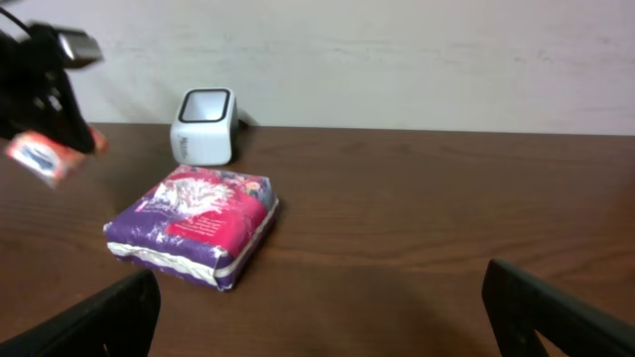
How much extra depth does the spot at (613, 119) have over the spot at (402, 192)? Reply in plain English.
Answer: Roughly 125mm farther from the camera.
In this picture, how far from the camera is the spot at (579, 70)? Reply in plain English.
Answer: Close to 515mm.
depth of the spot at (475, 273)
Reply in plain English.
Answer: It's 309mm away.
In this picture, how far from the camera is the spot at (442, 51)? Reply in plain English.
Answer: It's 518mm away.
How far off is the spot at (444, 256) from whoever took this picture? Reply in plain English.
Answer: Its depth is about 328mm.
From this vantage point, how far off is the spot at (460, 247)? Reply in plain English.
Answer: Depth: 339mm.
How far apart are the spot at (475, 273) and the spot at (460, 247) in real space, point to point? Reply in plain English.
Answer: roughly 35mm
